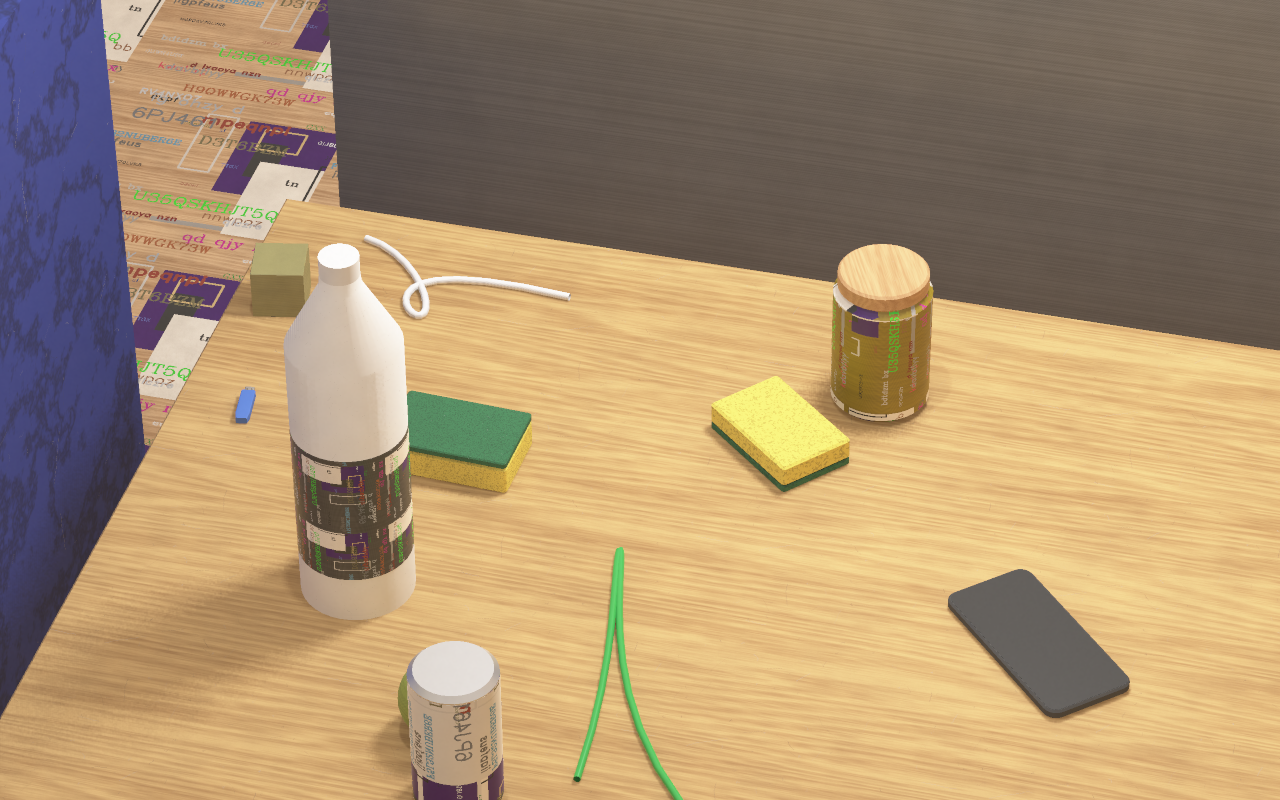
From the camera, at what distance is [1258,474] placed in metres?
3.46

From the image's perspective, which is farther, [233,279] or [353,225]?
[233,279]

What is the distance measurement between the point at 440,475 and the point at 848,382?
0.33 meters

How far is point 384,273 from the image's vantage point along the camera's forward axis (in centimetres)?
366.8

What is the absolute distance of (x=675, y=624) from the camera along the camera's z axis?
10.898 feet

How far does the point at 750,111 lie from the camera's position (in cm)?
377.2

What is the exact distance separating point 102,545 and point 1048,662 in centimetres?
73.4

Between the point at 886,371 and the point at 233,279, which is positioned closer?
the point at 886,371

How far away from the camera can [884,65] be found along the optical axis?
370.7 centimetres

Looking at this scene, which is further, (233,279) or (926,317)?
(233,279)

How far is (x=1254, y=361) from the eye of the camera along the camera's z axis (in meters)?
3.57

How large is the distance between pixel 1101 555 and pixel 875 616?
0.19m

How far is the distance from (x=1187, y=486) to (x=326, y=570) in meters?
0.68

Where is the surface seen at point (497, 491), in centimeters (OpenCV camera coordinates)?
(-11.2, 7.2, 344.4)

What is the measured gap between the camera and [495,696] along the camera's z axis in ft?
10.17

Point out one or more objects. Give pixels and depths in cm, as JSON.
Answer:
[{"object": "sponge", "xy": [780, 433], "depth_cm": 345.9}]

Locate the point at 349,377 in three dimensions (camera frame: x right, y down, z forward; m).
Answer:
(-0.210, -0.016, 3.183)

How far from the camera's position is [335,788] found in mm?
3185
